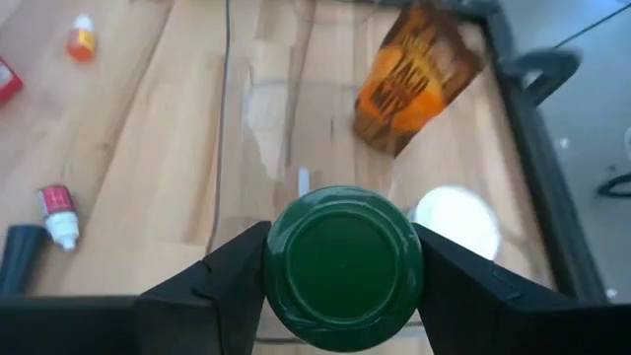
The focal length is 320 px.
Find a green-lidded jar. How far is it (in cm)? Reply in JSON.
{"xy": [342, 257], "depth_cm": 8.6}
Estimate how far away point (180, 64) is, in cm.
31.1
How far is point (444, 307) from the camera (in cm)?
7.8
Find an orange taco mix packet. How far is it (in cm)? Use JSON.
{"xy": [426, 67], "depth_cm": 22.7}
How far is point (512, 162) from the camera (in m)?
0.324
